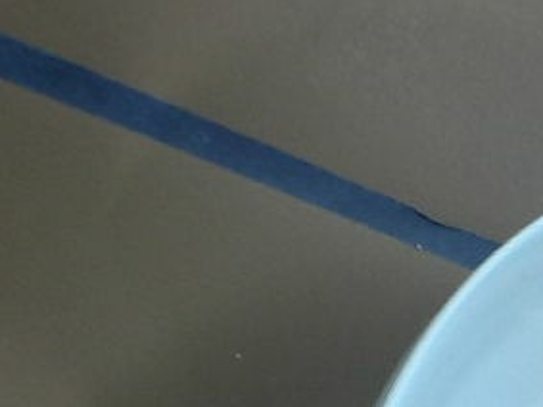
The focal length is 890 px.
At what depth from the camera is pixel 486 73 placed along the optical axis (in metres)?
0.233

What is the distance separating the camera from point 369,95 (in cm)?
22.1

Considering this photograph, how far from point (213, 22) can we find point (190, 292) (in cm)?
6.3

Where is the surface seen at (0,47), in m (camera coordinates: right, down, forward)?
(-0.058, -0.034, 0.191)

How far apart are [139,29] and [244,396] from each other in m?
0.088

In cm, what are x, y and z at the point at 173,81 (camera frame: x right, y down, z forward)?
(-2.2, -2.8, 20.3)

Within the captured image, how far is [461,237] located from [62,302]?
0.341 feet

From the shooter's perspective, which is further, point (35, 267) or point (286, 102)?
point (286, 102)

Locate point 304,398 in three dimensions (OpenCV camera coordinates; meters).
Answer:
(0.008, 0.047, 0.215)

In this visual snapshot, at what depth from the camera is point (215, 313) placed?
0.675 ft

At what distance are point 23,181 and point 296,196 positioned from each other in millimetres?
64

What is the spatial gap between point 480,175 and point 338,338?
0.058 m

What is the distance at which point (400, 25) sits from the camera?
22.4 cm

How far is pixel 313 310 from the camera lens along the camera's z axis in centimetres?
21.5

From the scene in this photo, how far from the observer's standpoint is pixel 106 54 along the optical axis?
7.79 inches

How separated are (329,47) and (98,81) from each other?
0.057m

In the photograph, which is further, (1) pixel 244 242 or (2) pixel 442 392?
(1) pixel 244 242

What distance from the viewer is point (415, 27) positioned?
226 mm

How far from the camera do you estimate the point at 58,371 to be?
19.3 centimetres

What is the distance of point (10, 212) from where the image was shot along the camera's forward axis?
0.626 feet
